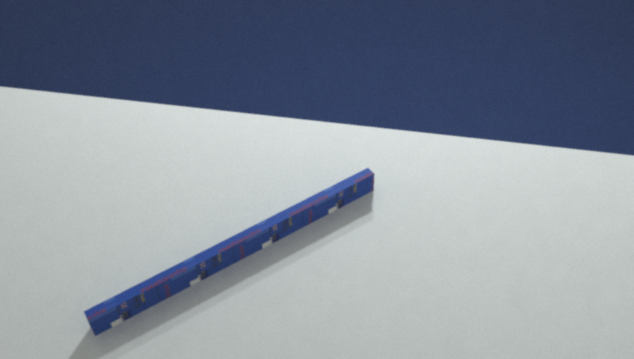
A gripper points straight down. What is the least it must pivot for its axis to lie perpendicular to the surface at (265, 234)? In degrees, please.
89
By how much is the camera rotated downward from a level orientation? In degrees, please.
45
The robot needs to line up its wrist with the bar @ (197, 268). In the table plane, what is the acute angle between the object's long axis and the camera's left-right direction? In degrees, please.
34
